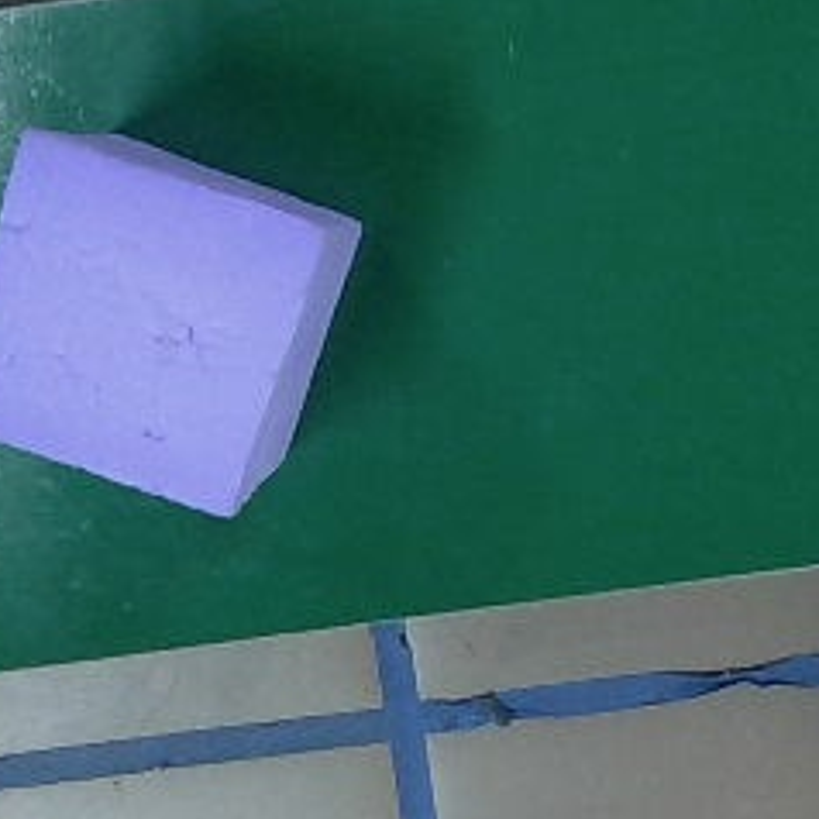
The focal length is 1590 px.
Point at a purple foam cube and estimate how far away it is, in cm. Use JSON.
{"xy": [160, 294], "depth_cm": 31.8}
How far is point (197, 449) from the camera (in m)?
0.32
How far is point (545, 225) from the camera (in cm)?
35.3
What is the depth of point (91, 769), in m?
0.45
